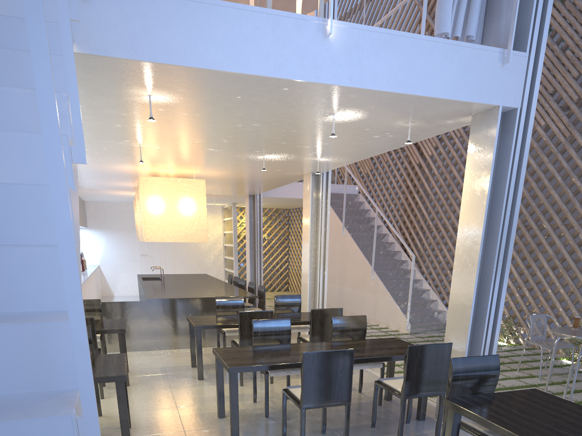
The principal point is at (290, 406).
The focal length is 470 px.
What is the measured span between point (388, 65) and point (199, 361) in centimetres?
167

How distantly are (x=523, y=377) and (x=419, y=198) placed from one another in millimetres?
2588

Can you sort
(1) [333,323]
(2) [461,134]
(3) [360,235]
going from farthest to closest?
(3) [360,235]
(2) [461,134]
(1) [333,323]

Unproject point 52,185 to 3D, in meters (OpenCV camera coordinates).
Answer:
(-0.24, -0.23, 0.48)

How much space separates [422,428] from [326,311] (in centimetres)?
93

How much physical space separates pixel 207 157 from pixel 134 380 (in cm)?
138

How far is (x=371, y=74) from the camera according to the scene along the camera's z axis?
147cm

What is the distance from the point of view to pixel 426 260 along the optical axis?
181 inches

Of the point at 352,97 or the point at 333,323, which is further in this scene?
the point at 333,323

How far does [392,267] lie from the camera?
15.6 ft

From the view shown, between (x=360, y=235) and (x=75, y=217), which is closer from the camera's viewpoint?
(x=75, y=217)

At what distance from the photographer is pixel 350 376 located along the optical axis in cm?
167

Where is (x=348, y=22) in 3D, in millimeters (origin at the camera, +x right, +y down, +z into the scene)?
(173, -1152, 1405)

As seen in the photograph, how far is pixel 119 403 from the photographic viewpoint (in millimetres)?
1668

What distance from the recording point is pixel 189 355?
129 inches

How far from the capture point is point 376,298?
4.52m

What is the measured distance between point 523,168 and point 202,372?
1.82 meters

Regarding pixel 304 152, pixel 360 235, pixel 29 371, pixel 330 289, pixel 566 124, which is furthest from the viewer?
pixel 330 289

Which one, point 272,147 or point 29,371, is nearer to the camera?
point 29,371

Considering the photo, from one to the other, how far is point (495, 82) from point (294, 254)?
19.0 feet

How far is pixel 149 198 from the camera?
319 cm

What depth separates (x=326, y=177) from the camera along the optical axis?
3.37m

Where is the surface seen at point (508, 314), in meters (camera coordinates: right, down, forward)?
(1.79, -0.75, 3.83)
